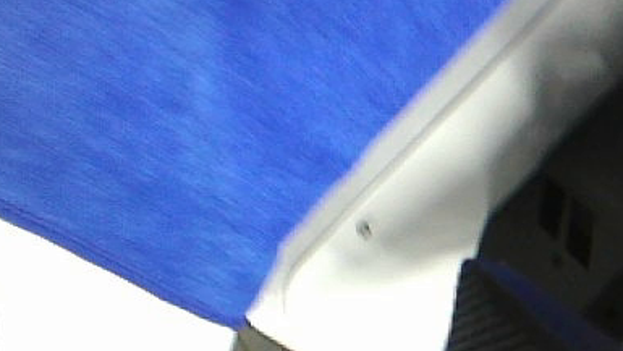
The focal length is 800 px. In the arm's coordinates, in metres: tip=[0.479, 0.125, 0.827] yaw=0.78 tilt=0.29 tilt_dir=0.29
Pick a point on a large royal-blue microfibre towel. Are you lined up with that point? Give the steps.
Large royal-blue microfibre towel: pixel (112, 2)
Where the gripper would land: (123, 67)
Offset right in the picture ≈ -0.002 m
Offset up in the picture ≈ 0.017 m
Picture right, in the arm's axes = (cos(yaw), sin(yaw)) = (cos(0.78), sin(0.78)) = (0.711, 0.703)
Picture up, in the arm's axes = (-sin(yaw), cos(yaw)) = (-0.703, 0.711)
Move = offset right × picture right + offset up × picture up = -0.002 × (0.711, 0.703) + 0.017 × (-0.703, 0.711) = (-0.013, 0.011) m
New position = tip + move = (0.479, 0.125) + (-0.013, 0.011) = (0.466, 0.136) m
Length of the move = √((-0.013)² + 0.011²) = 0.017 m
Lined up (within 0.02 m)? 0.017 < 0.02, so yes
